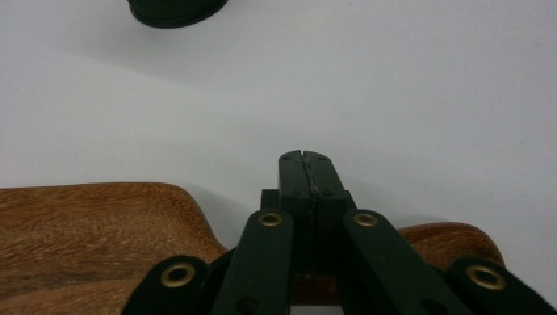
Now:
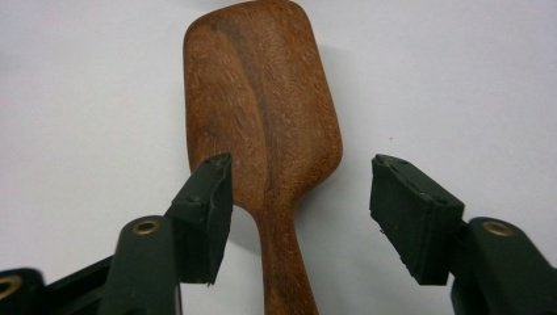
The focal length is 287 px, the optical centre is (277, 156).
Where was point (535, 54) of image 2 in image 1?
[498, 130]
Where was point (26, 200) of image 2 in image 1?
out of view
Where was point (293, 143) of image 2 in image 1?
out of view
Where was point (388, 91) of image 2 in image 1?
hidden
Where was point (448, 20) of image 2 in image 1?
[393, 77]
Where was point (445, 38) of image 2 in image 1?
[390, 104]
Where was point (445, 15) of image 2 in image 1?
[390, 69]
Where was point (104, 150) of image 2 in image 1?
out of view
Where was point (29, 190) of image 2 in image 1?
out of view
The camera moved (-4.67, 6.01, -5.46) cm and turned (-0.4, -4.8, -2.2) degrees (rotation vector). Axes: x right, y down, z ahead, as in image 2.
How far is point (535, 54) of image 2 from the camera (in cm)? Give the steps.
Match in image 1: (498, 130)
Lens distortion: small
Without the rotation = (498, 130) rotated by (0.4, 4.8, 2.2) degrees = (540, 136)
Disparity in y = 136 - 54 = 82 px
Pixels from centre = 136 - 156 = -20 px
Depth = (focal length * move down - pixels from centre * move ahead) / disparity = (287 * 6.01 - (-20) * (-5.46)) / 82 = (1724.87 - 109.2) / 82 = 1615.67 / 82 = 19.7 cm
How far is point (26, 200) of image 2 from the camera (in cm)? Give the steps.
Match in image 1: out of view, so can't triangulate
Depth ~ 19.0 cm
